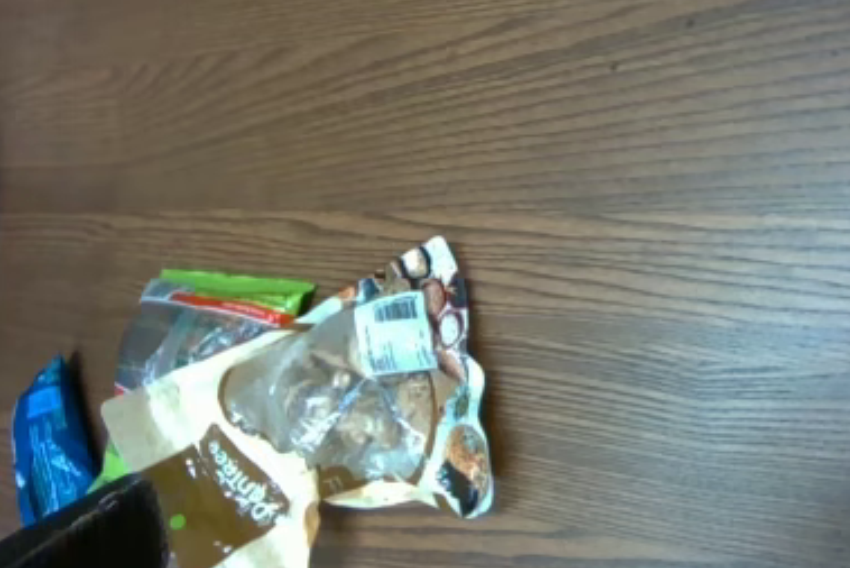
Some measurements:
(1) In 'from the camera, the packet seen at [236, 488] is on the ___ of the white label seen at [391, 319]', which option is correct, left or right?
Solution: Left.
(2) If the camera were level and pointing due south, would the packet seen at [236, 488] be toward the east or west?
Solution: East.
